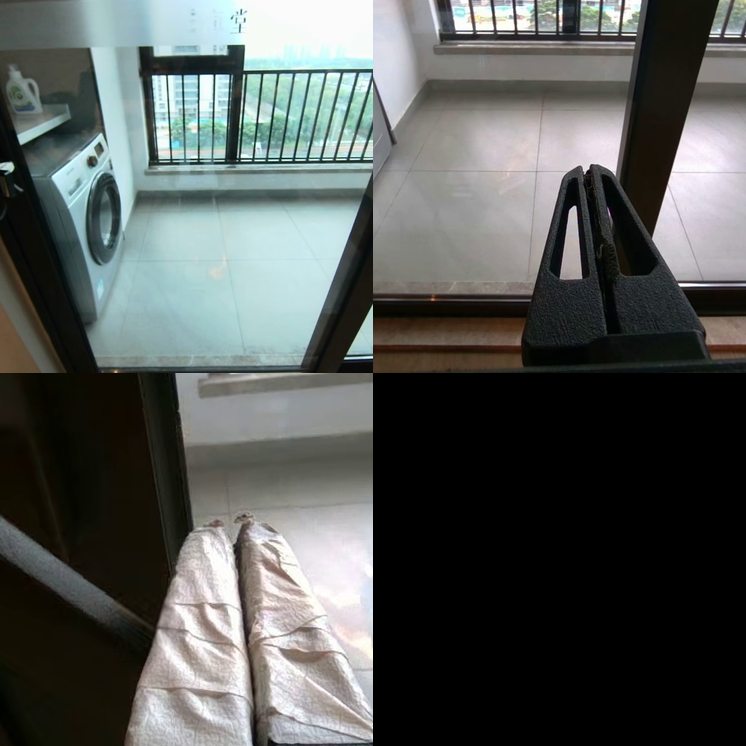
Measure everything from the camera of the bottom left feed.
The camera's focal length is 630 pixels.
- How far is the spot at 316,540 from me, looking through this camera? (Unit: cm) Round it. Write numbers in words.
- one hundred seventy centimetres
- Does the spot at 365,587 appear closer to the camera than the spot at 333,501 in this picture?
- yes
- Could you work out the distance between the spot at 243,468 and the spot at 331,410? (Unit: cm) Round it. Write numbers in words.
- thirty-one centimetres
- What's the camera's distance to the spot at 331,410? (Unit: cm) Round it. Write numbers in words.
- one hundred ninety centimetres
